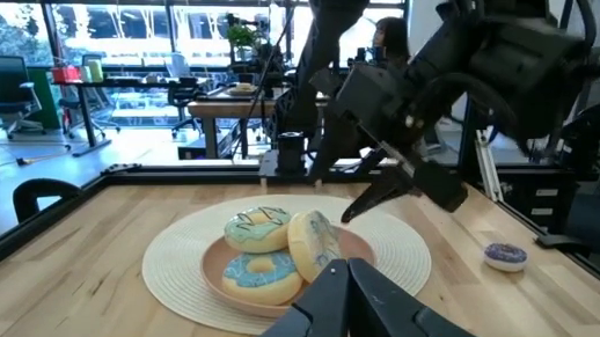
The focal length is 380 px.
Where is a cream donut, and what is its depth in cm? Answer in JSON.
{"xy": [311, 232], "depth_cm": 37.5}
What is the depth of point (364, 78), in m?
0.288
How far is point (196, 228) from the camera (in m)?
0.552
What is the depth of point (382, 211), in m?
0.624
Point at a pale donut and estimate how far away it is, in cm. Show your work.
Pixel: (262, 281)
Edges: (222, 282), (299, 276)
Span in the image = √((299 − 222)² + (282 − 276)²) = 77 px
True span ≈ 7.6 cm
Distance from the camera = focal length × true span / span in the image = 380 × 7.6 / 77 = 37.5 cm
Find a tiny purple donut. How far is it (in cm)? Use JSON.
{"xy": [502, 253], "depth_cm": 46.3}
